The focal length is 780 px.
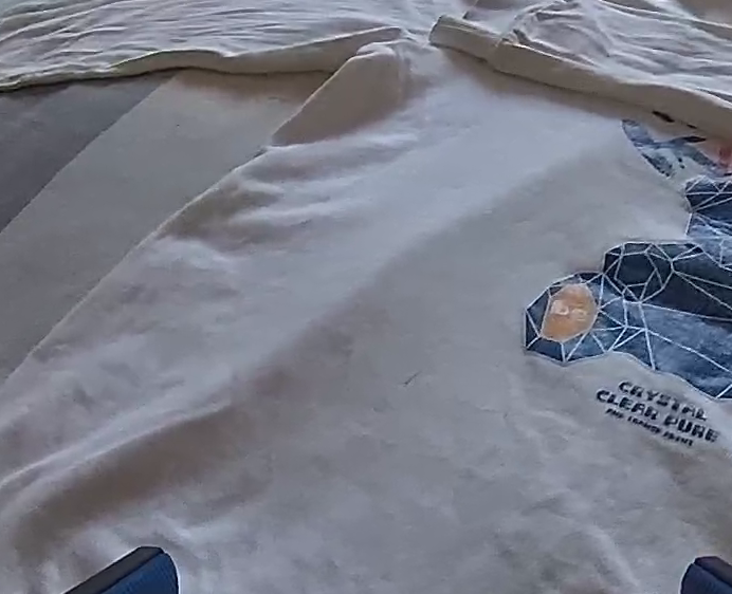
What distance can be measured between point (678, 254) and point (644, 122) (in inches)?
3.53

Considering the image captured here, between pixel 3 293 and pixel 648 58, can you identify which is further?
pixel 648 58

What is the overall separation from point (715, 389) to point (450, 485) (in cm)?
8.6

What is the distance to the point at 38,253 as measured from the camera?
32.6 cm

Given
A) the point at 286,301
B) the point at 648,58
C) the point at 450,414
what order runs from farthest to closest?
1. the point at 648,58
2. the point at 286,301
3. the point at 450,414

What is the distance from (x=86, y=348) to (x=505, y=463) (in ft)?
0.51

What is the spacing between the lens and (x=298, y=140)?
1.140 ft

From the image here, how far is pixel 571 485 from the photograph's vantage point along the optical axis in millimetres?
202

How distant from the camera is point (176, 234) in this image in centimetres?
31.0

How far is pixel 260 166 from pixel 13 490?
0.547ft

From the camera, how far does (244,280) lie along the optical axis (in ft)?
0.93

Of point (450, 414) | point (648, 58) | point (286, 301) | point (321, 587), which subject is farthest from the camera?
point (648, 58)

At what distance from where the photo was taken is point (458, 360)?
0.24 meters

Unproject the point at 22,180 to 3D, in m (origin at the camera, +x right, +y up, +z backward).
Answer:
(-0.175, 0.062, -0.373)

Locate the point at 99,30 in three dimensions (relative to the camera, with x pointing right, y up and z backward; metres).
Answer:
(-0.184, 0.186, -0.502)

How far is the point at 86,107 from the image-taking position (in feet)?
1.37

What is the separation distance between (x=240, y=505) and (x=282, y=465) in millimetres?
17

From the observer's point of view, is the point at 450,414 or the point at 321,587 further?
the point at 450,414

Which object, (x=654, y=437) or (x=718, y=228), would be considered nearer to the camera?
(x=654, y=437)

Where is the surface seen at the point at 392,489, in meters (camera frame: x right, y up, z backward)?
(0.007, -0.053, -0.212)

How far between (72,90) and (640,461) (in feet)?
1.26

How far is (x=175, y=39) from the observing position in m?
0.46

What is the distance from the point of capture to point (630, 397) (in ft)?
0.72
